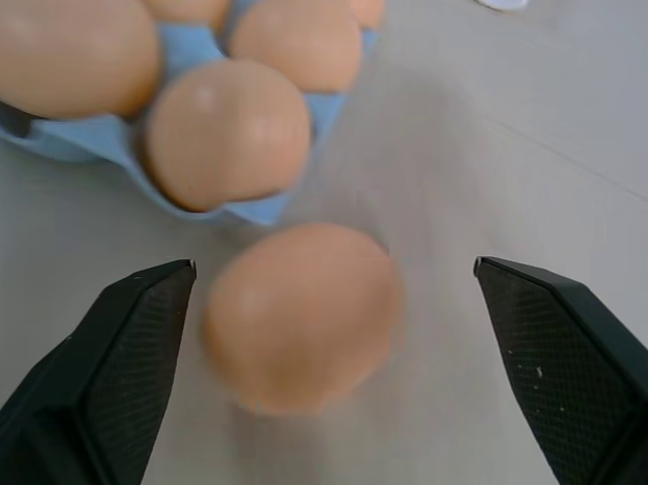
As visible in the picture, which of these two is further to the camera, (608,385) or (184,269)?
(184,269)

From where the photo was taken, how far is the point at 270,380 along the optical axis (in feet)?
0.324

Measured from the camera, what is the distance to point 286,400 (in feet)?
0.333

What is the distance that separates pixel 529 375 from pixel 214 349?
70 millimetres

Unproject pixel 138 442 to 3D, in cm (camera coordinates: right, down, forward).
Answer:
(-3.1, 3.3, 6.8)

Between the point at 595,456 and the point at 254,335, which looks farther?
the point at 254,335

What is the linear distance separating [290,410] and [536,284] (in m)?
0.064

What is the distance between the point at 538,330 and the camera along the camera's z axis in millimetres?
76

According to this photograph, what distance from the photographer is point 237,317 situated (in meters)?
0.098

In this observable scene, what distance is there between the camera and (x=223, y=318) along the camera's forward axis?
0.099m

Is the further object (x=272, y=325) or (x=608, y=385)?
(x=272, y=325)

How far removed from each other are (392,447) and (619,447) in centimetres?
6.2

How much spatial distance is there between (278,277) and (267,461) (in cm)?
4.6

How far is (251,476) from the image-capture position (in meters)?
0.100

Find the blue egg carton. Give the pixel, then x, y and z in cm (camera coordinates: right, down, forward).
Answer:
(254, 208), at (-1.9, -1.0, 11.6)

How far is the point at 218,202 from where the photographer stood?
0.114 m

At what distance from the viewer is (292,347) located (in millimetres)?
97

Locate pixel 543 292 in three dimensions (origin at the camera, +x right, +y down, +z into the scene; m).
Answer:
(0.040, 0.009, 0.075)

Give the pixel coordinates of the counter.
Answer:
(532, 158)
